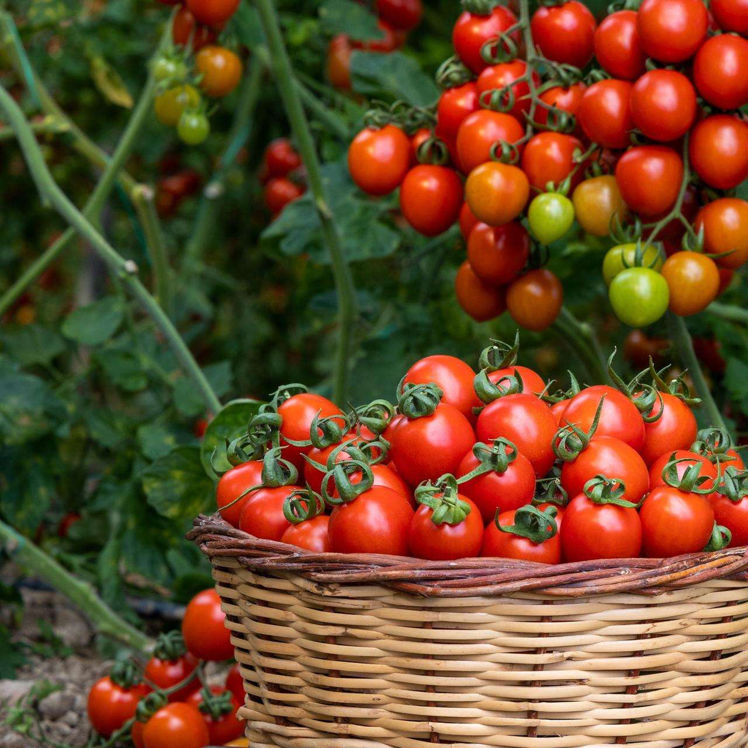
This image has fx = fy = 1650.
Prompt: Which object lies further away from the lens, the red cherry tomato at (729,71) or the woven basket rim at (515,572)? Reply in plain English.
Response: The red cherry tomato, I'd say.

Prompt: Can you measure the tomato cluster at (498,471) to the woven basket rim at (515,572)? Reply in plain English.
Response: Estimated: 0.055 m.

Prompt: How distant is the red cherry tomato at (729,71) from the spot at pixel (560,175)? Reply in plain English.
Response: Somewhere around 0.113 m.

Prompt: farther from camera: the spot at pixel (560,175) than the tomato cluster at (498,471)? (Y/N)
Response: Y

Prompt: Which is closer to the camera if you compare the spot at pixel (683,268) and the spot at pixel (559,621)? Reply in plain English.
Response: The spot at pixel (559,621) is closest.

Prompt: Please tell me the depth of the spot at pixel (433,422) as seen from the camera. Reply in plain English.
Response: I'd estimate 0.787 m.

